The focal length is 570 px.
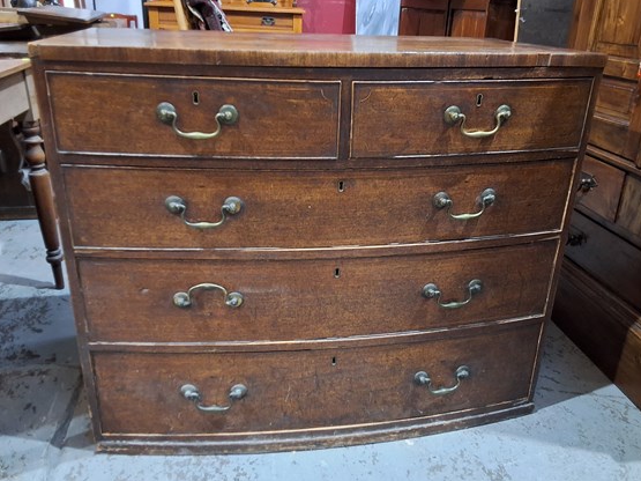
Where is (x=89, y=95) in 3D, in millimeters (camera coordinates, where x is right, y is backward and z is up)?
(-405, -1006, 254)

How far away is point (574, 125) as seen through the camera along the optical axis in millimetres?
1190

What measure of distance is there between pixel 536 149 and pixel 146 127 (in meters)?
0.78

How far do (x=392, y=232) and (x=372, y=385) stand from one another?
38 cm

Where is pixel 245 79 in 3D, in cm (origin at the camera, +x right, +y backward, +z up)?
(-13, -101, 28)

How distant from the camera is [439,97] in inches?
42.5

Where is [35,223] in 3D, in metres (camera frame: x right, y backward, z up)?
(-1.24, -2.49, 0.07)

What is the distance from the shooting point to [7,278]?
80.7 inches

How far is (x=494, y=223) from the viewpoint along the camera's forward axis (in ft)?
4.00

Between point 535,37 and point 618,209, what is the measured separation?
0.88m

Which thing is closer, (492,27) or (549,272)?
(549,272)

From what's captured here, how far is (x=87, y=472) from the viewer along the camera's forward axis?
126 cm

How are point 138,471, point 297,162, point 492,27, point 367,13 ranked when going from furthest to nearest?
1. point 367,13
2. point 492,27
3. point 138,471
4. point 297,162

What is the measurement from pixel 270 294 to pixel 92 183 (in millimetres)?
406

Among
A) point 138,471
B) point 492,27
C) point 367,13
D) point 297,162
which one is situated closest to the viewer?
point 297,162

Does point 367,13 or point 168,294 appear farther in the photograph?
point 367,13

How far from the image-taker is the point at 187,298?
3.82 feet

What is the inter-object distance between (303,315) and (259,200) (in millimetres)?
274

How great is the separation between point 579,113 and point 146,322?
100 cm

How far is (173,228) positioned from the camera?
111cm

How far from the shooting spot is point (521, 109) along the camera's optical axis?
1.13 meters

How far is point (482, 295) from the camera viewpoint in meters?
1.29

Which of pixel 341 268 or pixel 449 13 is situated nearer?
pixel 341 268
